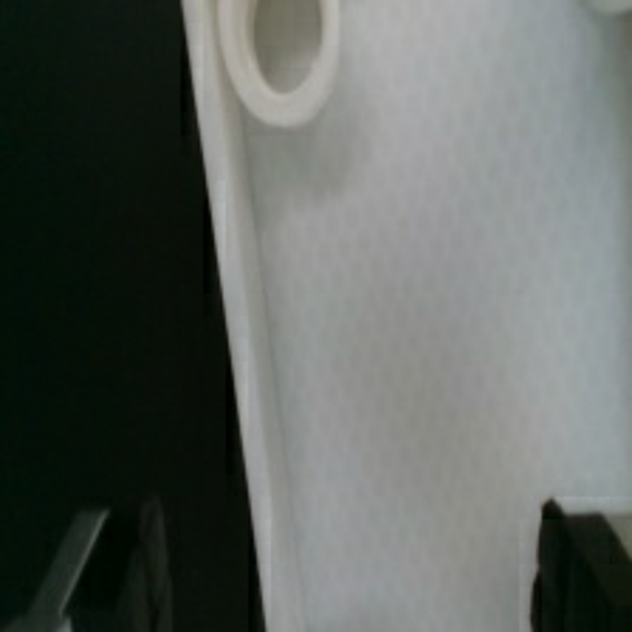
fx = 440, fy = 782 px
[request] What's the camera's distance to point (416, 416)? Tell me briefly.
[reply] About 6.1 inches.
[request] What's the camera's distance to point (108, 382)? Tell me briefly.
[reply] About 6.4 inches.
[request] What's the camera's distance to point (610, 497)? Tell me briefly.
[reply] About 6.1 inches.
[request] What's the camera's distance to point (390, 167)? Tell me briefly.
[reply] About 5.8 inches.
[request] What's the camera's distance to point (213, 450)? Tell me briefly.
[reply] About 6.5 inches.
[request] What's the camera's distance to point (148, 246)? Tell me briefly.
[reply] About 6.2 inches.
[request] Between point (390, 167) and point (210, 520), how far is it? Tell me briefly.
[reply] About 3.9 inches, straight-line.
